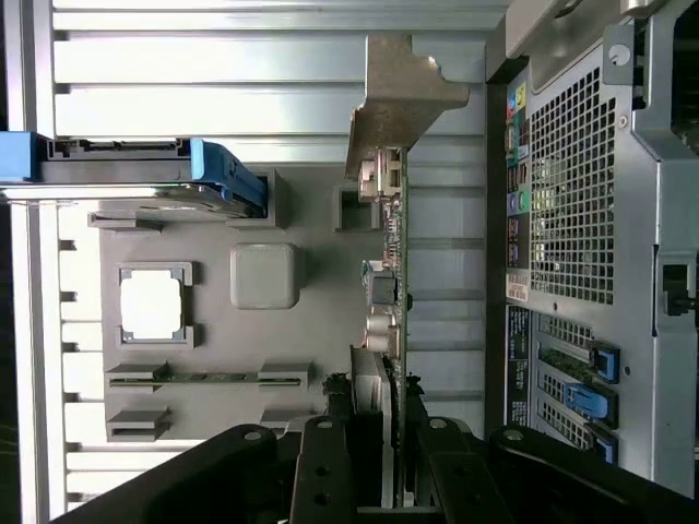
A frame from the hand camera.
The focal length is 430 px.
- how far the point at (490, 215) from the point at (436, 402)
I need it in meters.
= 0.149
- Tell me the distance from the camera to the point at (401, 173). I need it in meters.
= 0.127
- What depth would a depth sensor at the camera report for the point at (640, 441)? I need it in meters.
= 0.173
